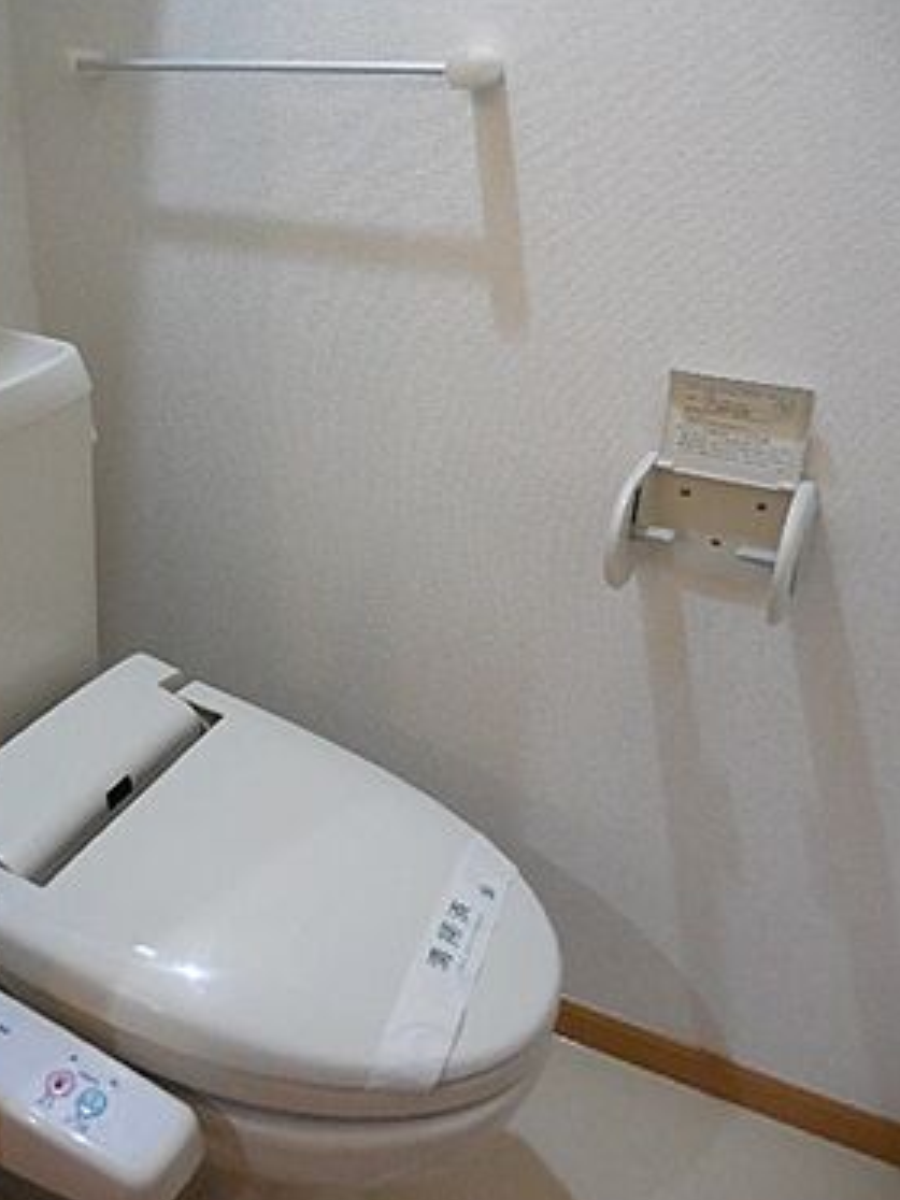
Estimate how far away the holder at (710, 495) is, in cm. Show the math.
Opposite edges: (756, 380), (709, 593)
Physical size ≈ 18.4 cm
Apparent size = √((756 - 709)² + (593 - 380)²) = 218 px
Focal length ≈ 1120 px
Distance from the camera = focal length · physical size / apparent size = 1120 · 18.4 / 218 = 94.5 cm
